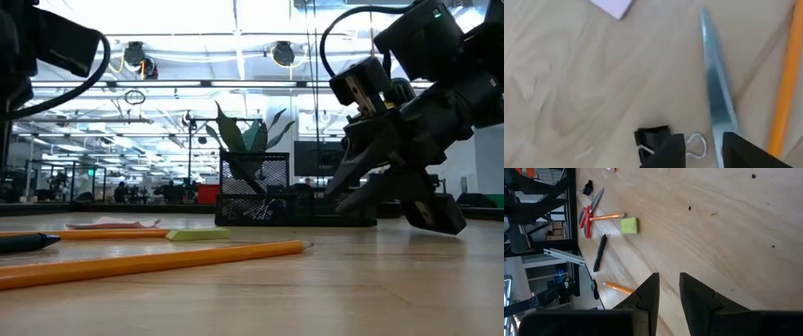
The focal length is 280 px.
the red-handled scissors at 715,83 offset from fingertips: 13 millimeters right, 7 millimeters up, 54 millimeters forward
